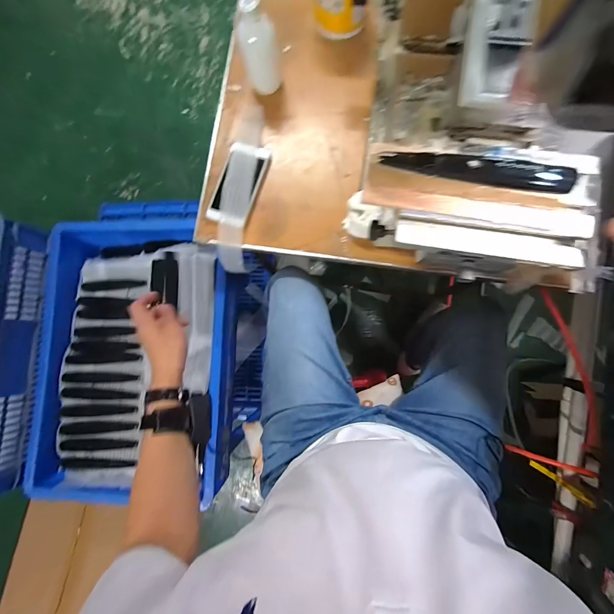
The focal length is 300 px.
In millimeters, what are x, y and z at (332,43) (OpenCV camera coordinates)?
(49, -511, 590)

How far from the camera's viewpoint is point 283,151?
0.568m

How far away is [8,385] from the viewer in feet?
2.081

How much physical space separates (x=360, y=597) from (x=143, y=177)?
1581 mm

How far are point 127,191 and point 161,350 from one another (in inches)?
45.51

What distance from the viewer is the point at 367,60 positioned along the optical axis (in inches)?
23.12

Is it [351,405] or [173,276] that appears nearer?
[351,405]

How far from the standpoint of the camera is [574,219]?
0.309 metres

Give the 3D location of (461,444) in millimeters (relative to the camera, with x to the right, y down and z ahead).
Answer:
(271, 241, 535)

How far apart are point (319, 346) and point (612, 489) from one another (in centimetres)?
46.4

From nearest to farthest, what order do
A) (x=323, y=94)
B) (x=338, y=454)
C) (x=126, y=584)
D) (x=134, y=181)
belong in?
(x=126, y=584), (x=338, y=454), (x=323, y=94), (x=134, y=181)

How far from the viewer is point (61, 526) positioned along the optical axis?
0.872 m

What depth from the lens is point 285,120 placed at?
60.4 cm

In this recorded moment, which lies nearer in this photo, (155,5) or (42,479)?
(42,479)

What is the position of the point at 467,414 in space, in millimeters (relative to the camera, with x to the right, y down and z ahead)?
(297, 199, 564)

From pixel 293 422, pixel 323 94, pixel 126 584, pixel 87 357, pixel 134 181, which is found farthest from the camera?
pixel 134 181

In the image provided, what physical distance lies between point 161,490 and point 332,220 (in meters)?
0.509

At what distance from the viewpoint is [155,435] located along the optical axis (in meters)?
0.429

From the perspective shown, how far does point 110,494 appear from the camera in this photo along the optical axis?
2.203 ft

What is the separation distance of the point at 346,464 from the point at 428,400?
294mm

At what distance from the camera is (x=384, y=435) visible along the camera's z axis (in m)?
0.483

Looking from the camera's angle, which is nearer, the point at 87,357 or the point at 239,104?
the point at 239,104

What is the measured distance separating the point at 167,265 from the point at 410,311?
35.21 inches
